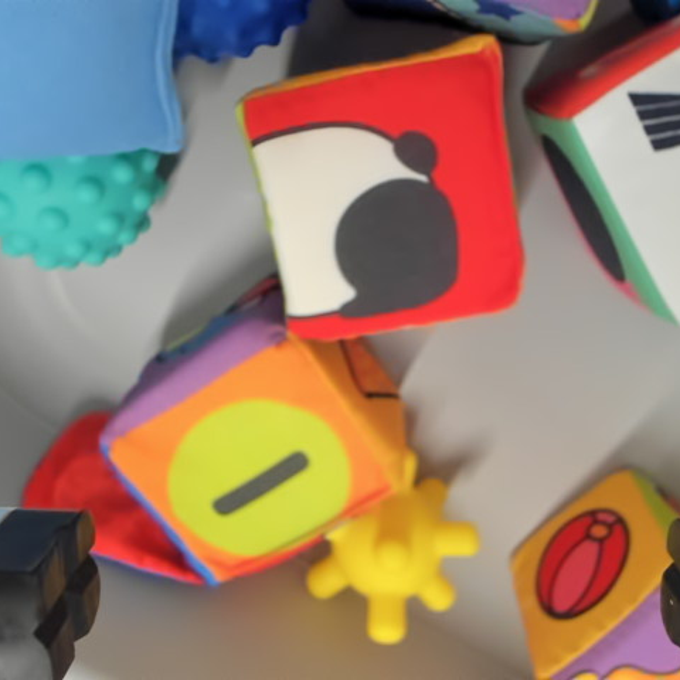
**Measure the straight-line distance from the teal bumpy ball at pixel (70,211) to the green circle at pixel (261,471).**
109 millimeters

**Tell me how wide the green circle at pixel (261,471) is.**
64 millimeters

